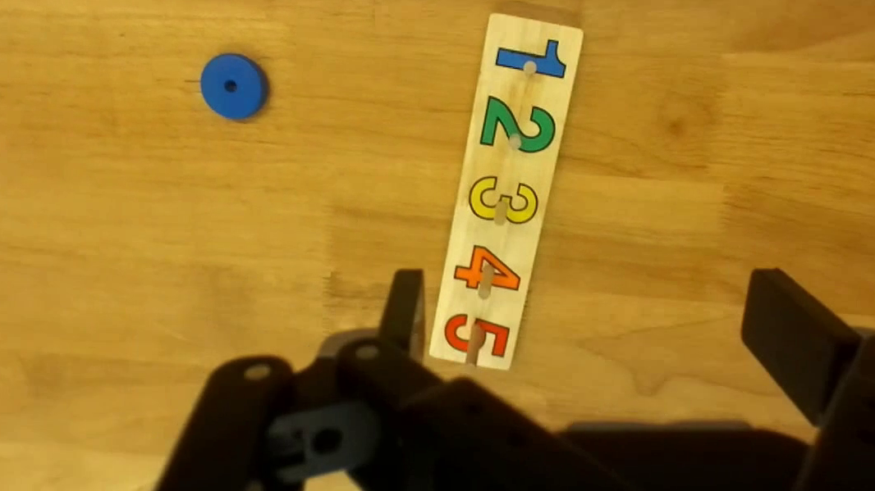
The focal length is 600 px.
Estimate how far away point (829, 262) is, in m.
0.372
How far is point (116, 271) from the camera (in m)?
0.403
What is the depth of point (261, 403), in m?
0.097
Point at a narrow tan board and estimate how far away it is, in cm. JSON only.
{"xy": [521, 172], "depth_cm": 36.5}
